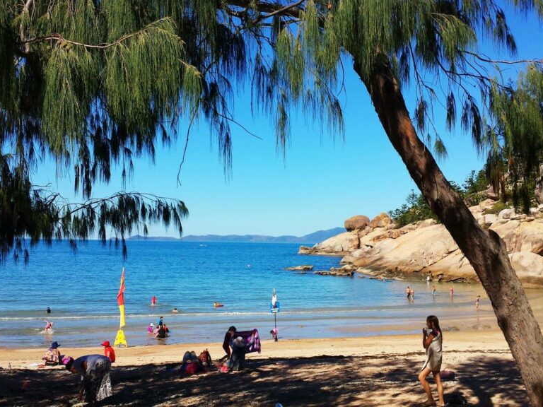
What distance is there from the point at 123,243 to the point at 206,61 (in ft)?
6.22

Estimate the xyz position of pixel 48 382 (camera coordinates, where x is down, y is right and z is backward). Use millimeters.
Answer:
(2801, -3485, -9261)

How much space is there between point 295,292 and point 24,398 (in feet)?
122

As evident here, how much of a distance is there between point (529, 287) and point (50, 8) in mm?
37123

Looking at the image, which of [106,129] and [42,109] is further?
[106,129]

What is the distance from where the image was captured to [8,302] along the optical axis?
36.4m

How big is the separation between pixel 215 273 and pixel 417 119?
6602cm

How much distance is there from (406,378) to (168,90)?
20.5 feet

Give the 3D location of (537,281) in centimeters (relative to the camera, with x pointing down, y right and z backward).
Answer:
(482, 1643, -3621)

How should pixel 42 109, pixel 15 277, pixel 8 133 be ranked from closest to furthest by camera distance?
1. pixel 42 109
2. pixel 8 133
3. pixel 15 277

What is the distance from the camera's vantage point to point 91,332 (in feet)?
77.3

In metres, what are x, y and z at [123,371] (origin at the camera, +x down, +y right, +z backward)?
(3.02, -2.66, -10.63)

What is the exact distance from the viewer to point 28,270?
68217 mm

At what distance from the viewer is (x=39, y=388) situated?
877 cm

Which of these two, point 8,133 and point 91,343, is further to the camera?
point 91,343

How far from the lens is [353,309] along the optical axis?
104ft

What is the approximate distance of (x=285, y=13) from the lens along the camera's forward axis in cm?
435

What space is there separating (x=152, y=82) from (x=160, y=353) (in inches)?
594

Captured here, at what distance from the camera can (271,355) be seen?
1558 cm

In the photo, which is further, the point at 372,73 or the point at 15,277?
the point at 15,277

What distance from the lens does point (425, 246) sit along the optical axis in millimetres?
51965

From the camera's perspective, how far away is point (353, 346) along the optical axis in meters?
17.6

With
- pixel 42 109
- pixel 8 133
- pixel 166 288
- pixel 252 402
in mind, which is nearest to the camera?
pixel 42 109
